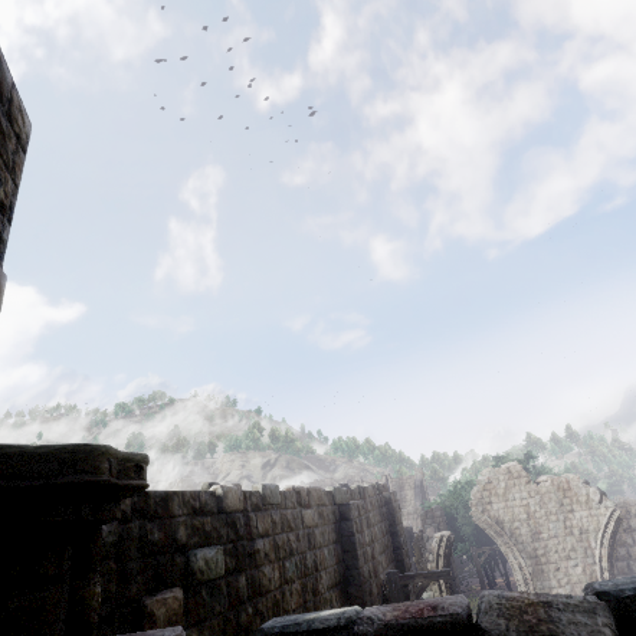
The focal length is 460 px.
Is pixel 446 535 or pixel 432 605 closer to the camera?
pixel 432 605

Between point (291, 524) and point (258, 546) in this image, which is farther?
point (291, 524)

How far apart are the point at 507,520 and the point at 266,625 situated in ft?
66.4

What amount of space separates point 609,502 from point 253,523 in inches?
660

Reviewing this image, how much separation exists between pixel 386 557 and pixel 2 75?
16.6 m

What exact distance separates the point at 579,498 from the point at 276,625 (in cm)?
2059

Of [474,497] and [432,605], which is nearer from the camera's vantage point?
[432,605]

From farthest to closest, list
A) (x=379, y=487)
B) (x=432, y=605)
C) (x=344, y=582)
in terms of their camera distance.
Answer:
(x=379, y=487)
(x=344, y=582)
(x=432, y=605)

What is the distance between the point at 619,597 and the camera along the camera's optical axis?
2.19m

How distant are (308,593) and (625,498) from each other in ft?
88.6

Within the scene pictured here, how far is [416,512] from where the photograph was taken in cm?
6022

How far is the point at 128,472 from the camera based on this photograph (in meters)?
3.44

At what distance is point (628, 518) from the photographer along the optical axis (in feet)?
89.2

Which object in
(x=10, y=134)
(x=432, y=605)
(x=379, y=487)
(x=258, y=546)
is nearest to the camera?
(x=432, y=605)

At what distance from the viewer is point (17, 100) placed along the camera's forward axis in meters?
3.28

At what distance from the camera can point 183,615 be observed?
6.14 m

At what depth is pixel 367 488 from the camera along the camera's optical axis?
15.8 m

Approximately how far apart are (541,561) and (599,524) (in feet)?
8.68

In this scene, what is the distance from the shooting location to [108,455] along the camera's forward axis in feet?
10.2

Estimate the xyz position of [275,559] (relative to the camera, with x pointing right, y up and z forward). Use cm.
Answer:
(-78, -427, 870)

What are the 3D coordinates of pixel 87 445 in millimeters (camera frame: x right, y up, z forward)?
(-1461, -789, 2954)

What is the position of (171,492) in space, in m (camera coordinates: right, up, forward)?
(-2.01, -2.36, 6.51)

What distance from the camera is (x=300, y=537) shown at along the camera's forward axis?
9.88 metres
